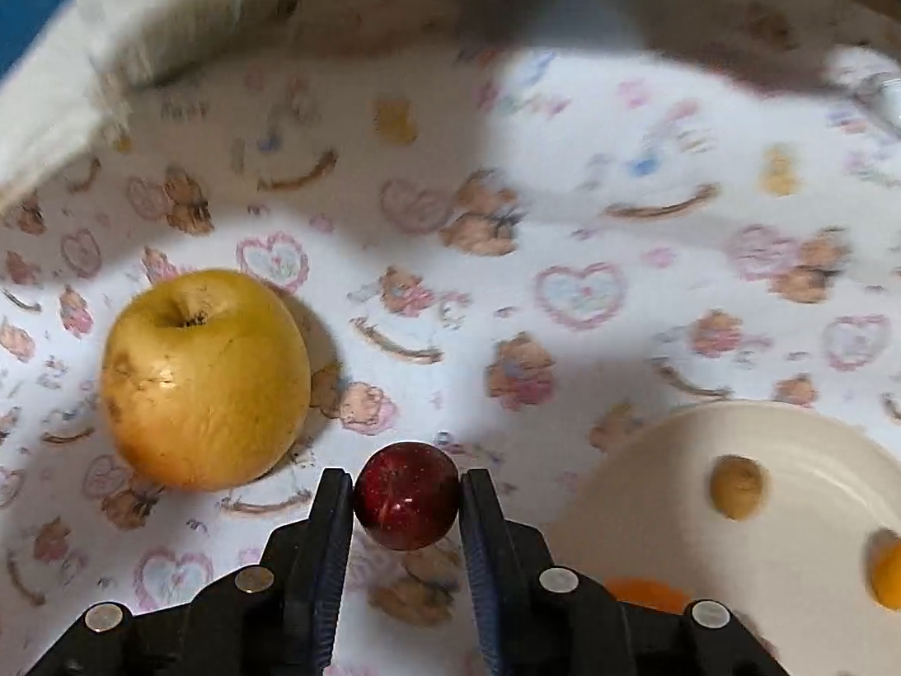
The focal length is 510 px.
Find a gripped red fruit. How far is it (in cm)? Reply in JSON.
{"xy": [407, 486], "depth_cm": 11.2}
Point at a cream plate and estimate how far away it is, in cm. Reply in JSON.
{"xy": [787, 568], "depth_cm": 13.7}
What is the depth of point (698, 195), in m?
0.143
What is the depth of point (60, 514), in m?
0.190
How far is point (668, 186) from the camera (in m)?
0.145
